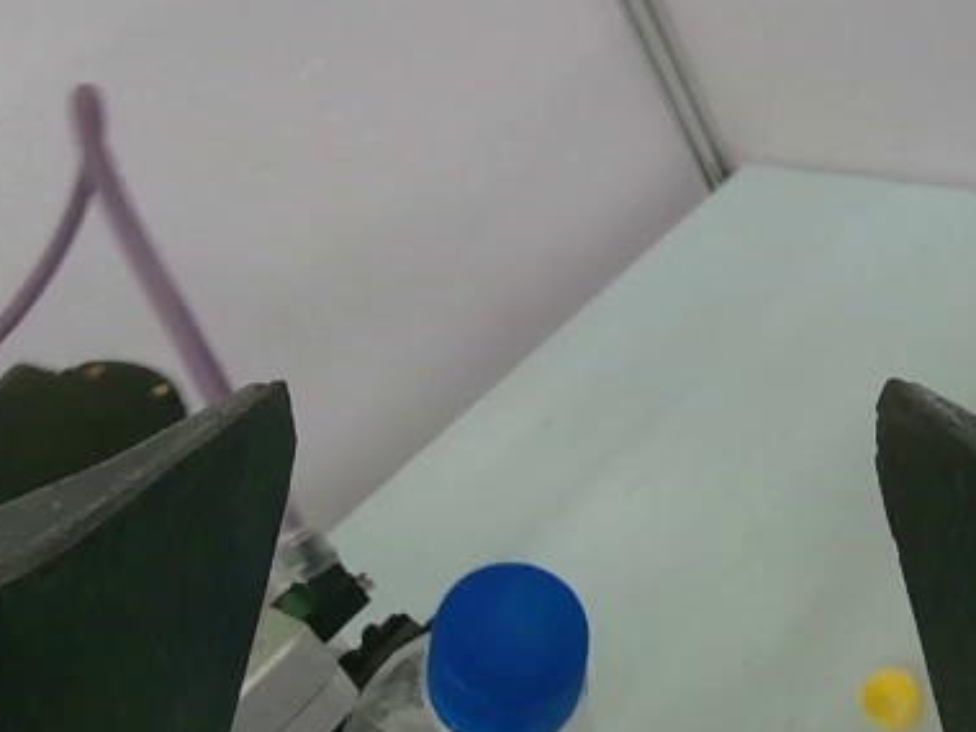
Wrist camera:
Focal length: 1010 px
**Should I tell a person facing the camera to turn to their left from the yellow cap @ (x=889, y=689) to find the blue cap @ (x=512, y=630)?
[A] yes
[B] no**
[B]

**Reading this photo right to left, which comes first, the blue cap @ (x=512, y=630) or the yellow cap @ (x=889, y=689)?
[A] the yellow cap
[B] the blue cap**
[A]

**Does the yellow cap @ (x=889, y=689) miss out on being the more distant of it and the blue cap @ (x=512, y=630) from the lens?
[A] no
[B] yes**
[A]

